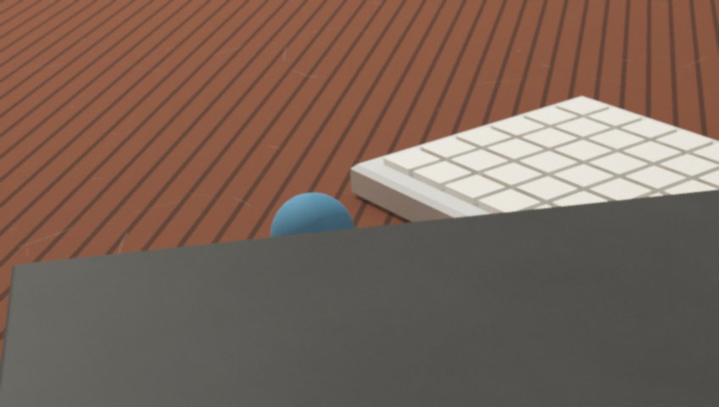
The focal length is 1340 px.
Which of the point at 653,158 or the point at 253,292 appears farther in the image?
the point at 653,158

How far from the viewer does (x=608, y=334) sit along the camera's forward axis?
0.254m

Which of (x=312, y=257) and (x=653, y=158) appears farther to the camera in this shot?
(x=653, y=158)

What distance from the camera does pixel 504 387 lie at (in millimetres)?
237

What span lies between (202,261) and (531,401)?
3.46 inches

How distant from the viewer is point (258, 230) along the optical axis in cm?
51.3

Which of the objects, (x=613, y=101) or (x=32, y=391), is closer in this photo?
(x=32, y=391)

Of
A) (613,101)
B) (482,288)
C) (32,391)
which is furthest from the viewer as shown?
(613,101)

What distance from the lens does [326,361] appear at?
9.75 inches

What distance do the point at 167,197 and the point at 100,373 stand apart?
303 mm

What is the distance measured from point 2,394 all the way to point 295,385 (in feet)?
0.173

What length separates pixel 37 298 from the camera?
0.904ft

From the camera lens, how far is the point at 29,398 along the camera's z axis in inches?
9.41

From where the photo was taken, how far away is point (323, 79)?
2.243ft

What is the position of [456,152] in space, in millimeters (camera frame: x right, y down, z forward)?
(39, -21, 535)

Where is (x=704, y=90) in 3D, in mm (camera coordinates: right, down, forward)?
(167, -55, 648)

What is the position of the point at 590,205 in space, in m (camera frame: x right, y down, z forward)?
(0.053, 0.000, 0.310)

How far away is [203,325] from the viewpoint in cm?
26.2

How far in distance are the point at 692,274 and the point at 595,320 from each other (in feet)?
0.097

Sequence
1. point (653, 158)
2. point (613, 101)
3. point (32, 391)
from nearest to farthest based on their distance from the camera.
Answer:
point (32, 391)
point (653, 158)
point (613, 101)

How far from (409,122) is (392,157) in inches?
3.53

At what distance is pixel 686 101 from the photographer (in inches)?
24.96

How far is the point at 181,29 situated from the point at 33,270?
507 mm
